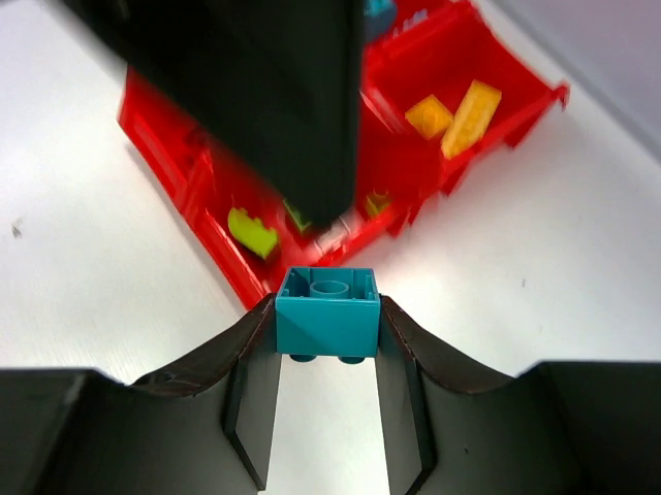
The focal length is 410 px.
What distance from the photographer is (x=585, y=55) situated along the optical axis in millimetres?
435

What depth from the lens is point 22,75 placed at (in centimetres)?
42.5

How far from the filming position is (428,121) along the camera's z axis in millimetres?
383

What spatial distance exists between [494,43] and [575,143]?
13.0 cm

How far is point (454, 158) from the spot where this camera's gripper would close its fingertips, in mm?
205

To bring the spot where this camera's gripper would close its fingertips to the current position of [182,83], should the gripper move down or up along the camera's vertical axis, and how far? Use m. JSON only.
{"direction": "up", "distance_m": 0.057}

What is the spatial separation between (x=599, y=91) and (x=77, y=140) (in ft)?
1.779

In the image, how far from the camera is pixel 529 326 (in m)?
0.343

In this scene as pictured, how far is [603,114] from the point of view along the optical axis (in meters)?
0.418

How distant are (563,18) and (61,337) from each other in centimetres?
58.6

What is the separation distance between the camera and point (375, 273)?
35.7 cm

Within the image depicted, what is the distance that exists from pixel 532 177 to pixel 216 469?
404 mm

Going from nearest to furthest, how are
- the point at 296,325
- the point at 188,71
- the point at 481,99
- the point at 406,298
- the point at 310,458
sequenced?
the point at 188,71 → the point at 296,325 → the point at 310,458 → the point at 406,298 → the point at 481,99

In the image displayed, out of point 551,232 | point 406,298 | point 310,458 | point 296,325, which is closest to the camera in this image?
point 296,325

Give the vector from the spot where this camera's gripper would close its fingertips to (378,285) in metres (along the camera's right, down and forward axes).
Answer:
(0.045, 0.013, 0.205)

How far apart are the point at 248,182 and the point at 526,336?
0.880 ft

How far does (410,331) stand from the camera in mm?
103

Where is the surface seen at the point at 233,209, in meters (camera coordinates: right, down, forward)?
(-0.078, -0.030, 0.342)

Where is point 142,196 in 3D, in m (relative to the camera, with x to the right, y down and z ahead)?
(-0.173, -0.046, 0.380)

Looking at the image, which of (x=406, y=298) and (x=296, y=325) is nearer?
(x=296, y=325)

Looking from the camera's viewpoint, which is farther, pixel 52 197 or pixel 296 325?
pixel 52 197

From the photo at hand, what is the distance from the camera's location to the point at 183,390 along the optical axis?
6.4cm

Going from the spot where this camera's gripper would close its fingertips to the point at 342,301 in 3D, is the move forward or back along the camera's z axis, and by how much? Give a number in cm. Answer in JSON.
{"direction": "back", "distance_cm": 2.7}

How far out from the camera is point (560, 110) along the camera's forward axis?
16.53 inches

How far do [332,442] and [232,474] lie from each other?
0.258 m

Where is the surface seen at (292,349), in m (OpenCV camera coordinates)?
(-0.011, 0.032, 0.126)
